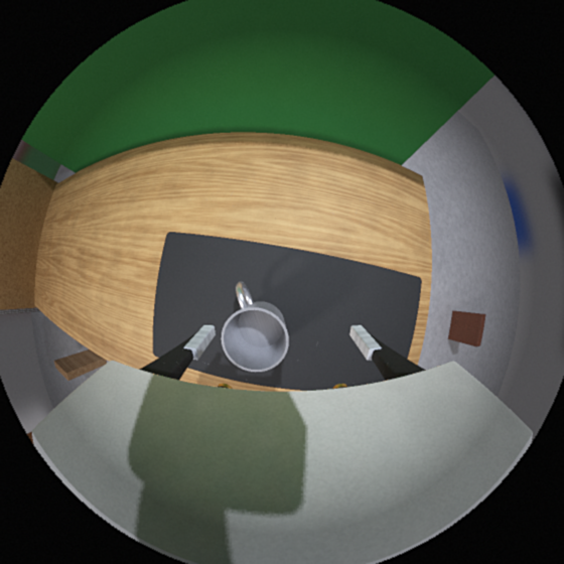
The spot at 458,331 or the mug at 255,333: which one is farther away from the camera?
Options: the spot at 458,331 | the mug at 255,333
the spot at 458,331
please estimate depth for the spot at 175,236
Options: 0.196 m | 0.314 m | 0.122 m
0.314 m
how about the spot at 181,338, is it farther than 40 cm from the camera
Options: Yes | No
No
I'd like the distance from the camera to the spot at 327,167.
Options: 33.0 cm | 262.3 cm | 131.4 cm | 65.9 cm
33.0 cm
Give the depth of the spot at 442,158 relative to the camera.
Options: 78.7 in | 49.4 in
49.4 in
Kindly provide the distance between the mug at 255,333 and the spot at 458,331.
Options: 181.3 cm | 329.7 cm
181.3 cm
